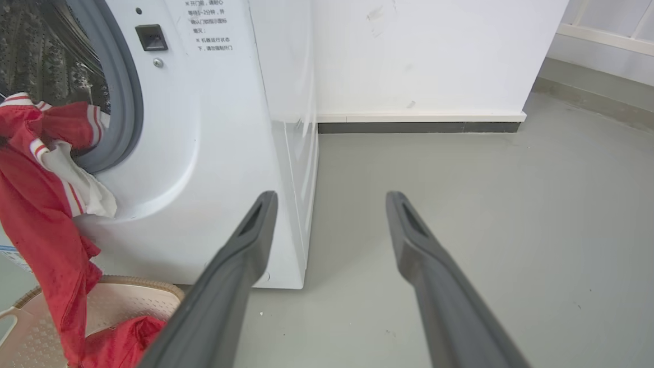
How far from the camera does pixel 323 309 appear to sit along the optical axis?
1.749ft

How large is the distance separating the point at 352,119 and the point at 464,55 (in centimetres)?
36.3

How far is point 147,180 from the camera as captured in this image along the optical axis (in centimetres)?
36.9

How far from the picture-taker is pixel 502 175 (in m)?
0.78

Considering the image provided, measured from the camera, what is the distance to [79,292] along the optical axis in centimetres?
38.4

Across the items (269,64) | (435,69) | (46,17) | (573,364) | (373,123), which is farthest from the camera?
(373,123)

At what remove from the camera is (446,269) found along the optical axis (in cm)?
7.7

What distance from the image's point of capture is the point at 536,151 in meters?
0.84

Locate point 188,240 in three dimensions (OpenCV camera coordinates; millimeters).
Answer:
(-216, 87, 428)

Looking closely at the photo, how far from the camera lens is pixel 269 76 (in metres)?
0.27

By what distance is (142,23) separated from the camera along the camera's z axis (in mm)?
236

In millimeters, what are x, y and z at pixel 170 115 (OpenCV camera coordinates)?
(-171, -75, 299)

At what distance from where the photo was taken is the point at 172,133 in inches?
12.38

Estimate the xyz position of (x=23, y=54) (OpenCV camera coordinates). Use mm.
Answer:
(-581, -248, 493)

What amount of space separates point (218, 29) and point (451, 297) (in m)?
0.24

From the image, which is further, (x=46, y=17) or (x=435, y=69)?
(x=435, y=69)

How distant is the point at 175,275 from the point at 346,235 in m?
0.36

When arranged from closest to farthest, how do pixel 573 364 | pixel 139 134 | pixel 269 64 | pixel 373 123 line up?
pixel 269 64, pixel 139 134, pixel 573 364, pixel 373 123

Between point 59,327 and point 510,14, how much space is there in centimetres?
110.6

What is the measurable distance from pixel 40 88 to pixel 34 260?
1.236 ft

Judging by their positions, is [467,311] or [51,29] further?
[51,29]

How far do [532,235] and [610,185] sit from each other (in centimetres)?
34.3
